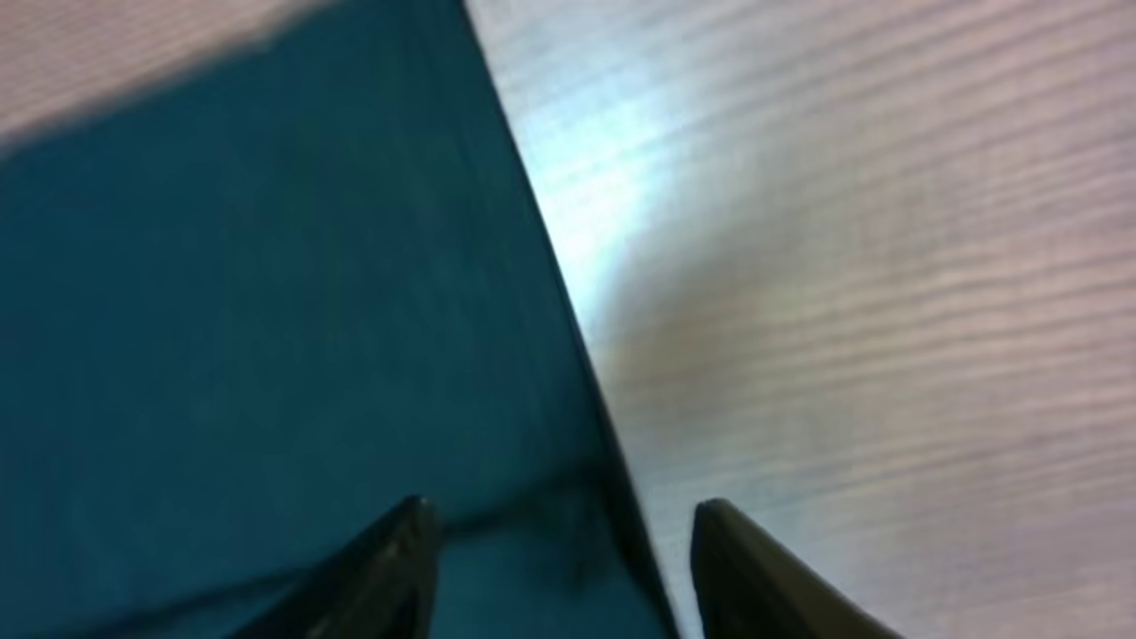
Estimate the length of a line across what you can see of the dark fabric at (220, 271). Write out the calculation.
Real size ≈ 20.7 cm
Endpoints: (162, 91), (313, 559)
Size in pixels = sqrt((313 - 162)^2 + (559 - 91)^2) = 492 px
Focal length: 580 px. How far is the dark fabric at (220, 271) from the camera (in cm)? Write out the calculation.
Depth = focal length * real size / size in pixels = 580 * 20.7 / 492 = 24.4 cm
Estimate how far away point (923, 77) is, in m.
0.197
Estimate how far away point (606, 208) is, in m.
0.216
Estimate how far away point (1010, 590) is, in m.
0.217
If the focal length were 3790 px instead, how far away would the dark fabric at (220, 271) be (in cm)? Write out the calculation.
Depth = focal length * real size / size in pixels = 3790 * 20.7 / 492 = 159.5 cm
